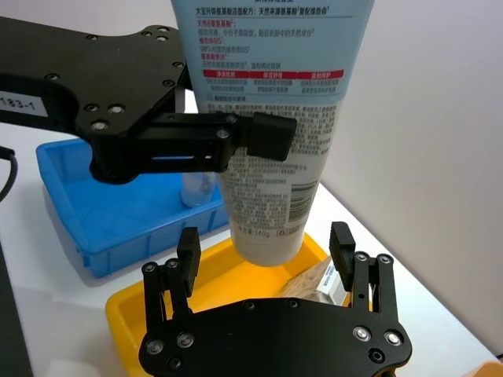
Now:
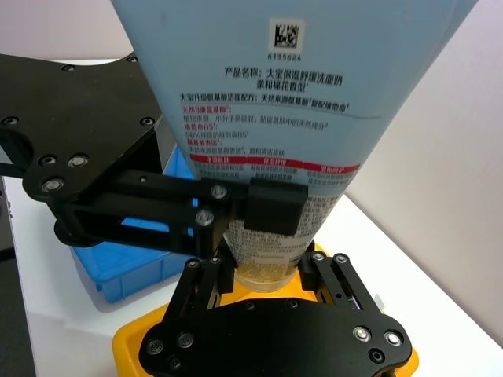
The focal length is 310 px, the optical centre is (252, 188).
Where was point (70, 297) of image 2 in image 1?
[56, 272]
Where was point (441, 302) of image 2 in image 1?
[403, 277]
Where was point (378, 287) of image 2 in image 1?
hidden
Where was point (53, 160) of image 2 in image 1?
[95, 108]
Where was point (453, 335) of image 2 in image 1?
[413, 305]
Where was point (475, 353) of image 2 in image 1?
[430, 319]
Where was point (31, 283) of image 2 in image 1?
[16, 258]
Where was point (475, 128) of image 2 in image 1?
[436, 119]
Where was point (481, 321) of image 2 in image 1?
[436, 293]
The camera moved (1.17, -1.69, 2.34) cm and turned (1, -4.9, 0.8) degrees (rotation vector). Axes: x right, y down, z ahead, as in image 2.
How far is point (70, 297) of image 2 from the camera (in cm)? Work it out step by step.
Match in image 1: (56, 272)
Lens distortion: small
Corrected for the turn = (56, 272) rotated by (-1, 4.9, -0.8) degrees = (92, 276)
Disparity in x = 92 - 70 = 22 px
Pixels from centre = 92 - 252 = -160 px
Depth = (focal length × move right - pixels from centre × move ahead) / disparity = (310 × 1.17 - (-160) × 2.34) / 22 = (362.7 - (-374.4)) / 22 = 737.1 / 22 = 33.5 cm
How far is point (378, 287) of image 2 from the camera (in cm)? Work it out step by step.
Match in image 1: hidden, so can't triangulate
Depth ≈ 43.0 cm
